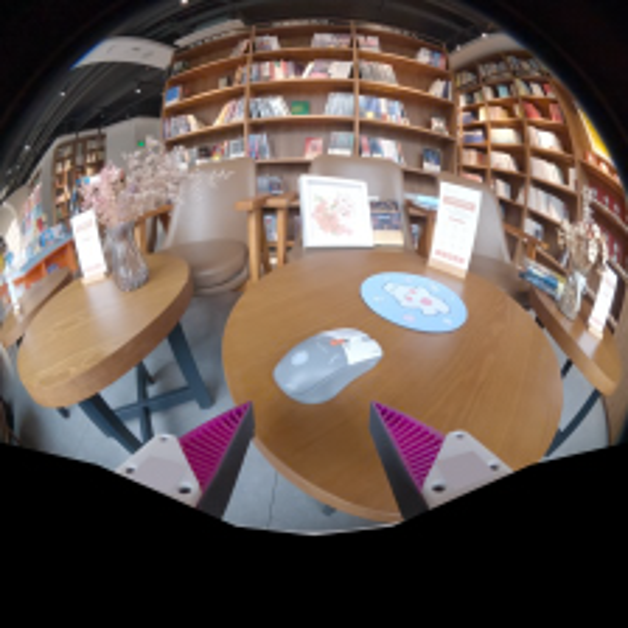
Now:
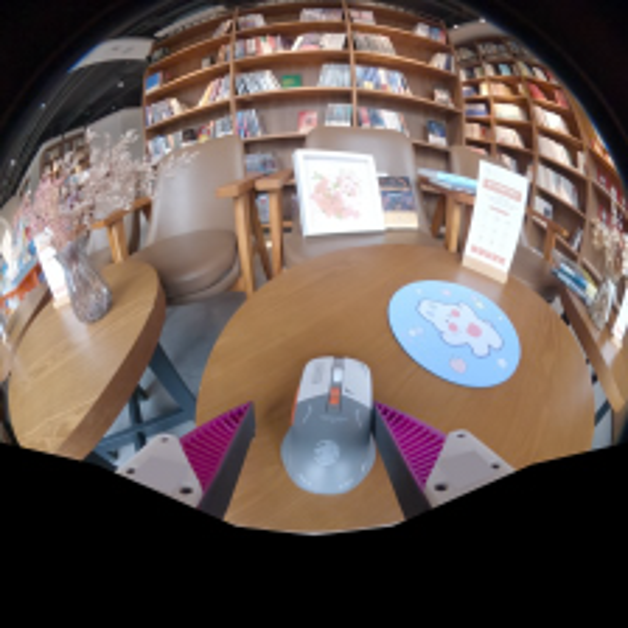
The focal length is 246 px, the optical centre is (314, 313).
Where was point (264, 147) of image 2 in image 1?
[273, 170]
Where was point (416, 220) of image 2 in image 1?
[401, 238]
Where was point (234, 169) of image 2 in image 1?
[247, 188]
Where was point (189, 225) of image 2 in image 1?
[204, 234]
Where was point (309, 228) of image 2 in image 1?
[309, 241]
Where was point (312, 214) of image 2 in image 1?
[312, 230]
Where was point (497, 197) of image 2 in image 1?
[455, 210]
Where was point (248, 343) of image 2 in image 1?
[261, 300]
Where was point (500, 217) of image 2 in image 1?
[458, 225]
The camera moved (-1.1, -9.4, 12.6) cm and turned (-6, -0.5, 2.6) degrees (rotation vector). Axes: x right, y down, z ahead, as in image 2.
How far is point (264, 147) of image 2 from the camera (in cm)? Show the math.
Match in image 1: (273, 170)
Lens distortion: too large to triangulate
Depth ≈ 163.3 cm
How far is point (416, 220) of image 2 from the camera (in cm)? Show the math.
Match in image 1: (401, 238)
Lens distortion: too large to triangulate
Depth ≈ 80.6 cm
